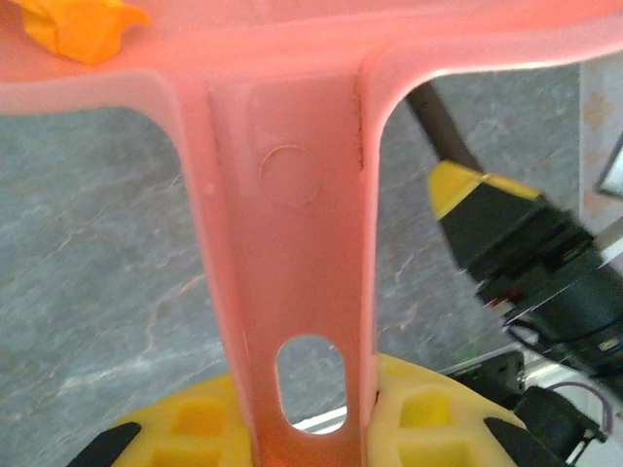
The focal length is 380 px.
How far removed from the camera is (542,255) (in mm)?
209

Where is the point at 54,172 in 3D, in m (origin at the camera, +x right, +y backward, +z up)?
(-0.205, -0.308, 0.050)

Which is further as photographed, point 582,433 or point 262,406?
point 582,433

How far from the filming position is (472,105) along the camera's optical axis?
470 millimetres

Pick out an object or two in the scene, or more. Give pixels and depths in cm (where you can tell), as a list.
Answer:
- pink plastic dustpan (292, 195): 6.1 cm
- crumpled orange paper scrap (78, 29)

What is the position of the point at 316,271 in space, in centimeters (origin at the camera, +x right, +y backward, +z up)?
(0.2, -6.5, -0.6)

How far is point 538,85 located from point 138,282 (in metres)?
0.55

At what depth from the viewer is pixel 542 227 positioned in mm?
208

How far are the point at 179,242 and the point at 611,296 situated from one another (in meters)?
0.32

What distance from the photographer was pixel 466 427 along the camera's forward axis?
2.43 inches

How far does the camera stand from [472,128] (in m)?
0.47

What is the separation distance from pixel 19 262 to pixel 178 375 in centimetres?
16.6

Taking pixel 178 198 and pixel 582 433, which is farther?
pixel 582 433

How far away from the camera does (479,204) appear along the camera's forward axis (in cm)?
22.3

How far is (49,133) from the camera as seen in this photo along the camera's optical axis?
0.30 metres

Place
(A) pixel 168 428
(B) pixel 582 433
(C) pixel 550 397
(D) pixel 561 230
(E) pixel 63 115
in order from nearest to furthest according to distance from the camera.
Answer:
1. (A) pixel 168 428
2. (D) pixel 561 230
3. (E) pixel 63 115
4. (B) pixel 582 433
5. (C) pixel 550 397

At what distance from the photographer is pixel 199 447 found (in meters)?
0.06

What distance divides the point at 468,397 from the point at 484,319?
50.1cm
